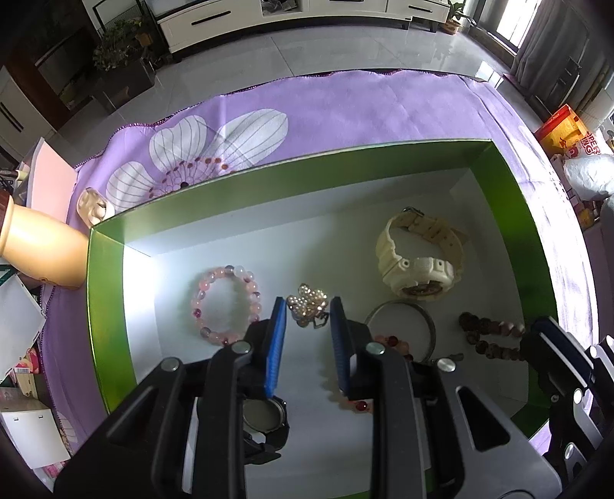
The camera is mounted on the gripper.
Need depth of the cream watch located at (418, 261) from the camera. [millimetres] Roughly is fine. 125 mm
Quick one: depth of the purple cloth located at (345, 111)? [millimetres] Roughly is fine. 215 mm
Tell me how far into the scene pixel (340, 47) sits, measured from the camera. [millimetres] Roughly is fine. 978 mm
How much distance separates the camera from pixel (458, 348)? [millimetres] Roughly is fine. 140 mm
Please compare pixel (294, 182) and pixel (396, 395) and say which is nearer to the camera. pixel (396, 395)
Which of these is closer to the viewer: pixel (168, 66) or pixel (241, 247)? pixel (241, 247)
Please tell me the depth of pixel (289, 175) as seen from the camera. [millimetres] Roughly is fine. 120 mm
